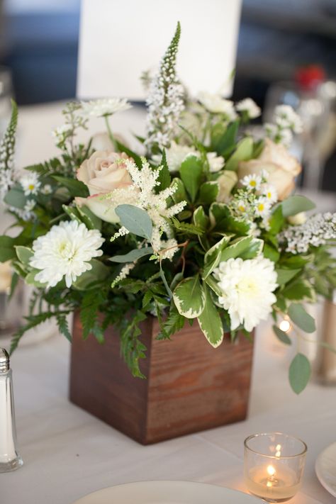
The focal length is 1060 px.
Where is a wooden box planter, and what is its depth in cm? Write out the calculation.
Location: (168, 384)
Endpoints: (70, 380), (249, 385)
Apparent span = sqrt((249 - 70)^2 + (385 - 380)^2) = 179 px
Real span ≈ 17.9 cm
Depth = focal length * real span / apparent span = 1060 * 17.9 / 179 = 106.0 cm
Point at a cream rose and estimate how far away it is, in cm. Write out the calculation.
Location: (103, 181)
Endpoints: (98, 216), (108, 150)
Apparent span = sqrt((108 - 98)^2 + (216 - 150)^2) = 67 px
Real span ≈ 6.1 cm
Depth = focal length * real span / apparent span = 1060 * 6.1 / 67 = 96.5 cm
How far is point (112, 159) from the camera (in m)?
0.983
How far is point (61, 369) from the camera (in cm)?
122.2
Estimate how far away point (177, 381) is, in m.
1.048
